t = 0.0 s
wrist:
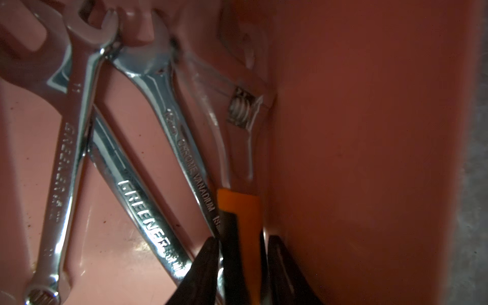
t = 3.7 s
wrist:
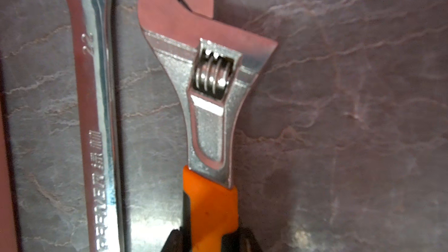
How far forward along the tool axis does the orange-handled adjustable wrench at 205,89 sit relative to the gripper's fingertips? 1.7 centimeters more.
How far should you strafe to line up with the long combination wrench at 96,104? 5.6 centimeters to the left or so.
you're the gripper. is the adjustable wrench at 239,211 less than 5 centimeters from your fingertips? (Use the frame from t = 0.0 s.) yes
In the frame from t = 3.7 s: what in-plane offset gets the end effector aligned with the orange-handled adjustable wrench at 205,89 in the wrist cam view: 0.3 centimeters to the left and 6.3 centimeters up to line up with the orange-handled adjustable wrench at 205,89.
